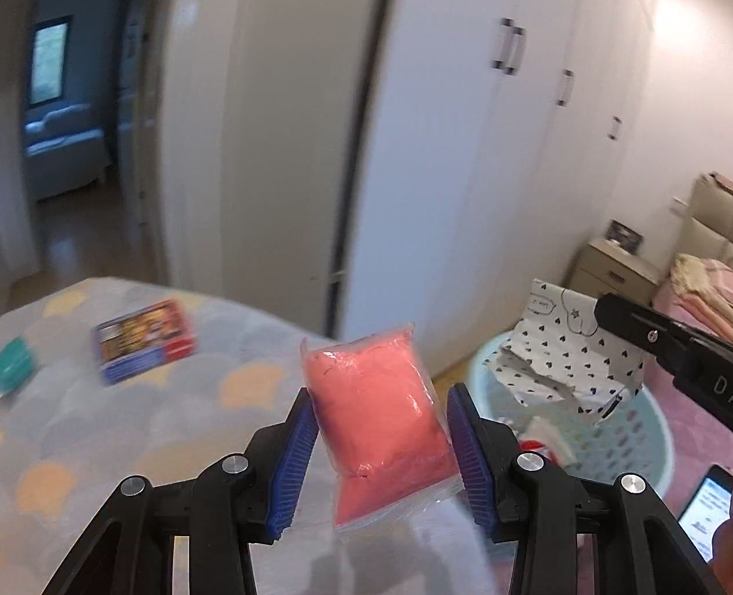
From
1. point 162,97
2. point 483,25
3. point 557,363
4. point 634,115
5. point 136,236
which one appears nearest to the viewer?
point 557,363

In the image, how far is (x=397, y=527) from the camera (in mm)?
190

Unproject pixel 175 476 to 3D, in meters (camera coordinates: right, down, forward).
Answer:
(-0.129, 0.117, 0.190)

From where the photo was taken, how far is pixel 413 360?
12.5cm

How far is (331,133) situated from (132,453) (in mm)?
523

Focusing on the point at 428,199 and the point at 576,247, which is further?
the point at 576,247

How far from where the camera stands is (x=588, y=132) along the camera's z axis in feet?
3.654

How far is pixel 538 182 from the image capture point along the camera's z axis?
101.4 cm

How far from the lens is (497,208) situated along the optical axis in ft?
3.001

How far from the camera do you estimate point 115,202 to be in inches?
93.87

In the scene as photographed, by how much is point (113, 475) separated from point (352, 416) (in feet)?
0.651

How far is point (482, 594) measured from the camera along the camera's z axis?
157 mm

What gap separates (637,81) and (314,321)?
86.40 inches

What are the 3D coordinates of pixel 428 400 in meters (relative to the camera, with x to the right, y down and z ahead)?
(0.021, 0.035, 0.117)

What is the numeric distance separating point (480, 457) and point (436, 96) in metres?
0.607

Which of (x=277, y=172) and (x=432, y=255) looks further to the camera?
(x=432, y=255)

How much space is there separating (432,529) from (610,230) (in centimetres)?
231.0

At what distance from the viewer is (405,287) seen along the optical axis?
785 mm

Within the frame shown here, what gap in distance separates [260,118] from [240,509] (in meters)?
0.822

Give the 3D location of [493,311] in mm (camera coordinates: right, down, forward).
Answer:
(503, 56, 1344)

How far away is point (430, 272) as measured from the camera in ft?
2.736

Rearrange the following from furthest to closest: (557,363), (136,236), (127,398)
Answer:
(136,236) > (127,398) > (557,363)

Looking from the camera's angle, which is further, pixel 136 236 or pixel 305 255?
pixel 136 236
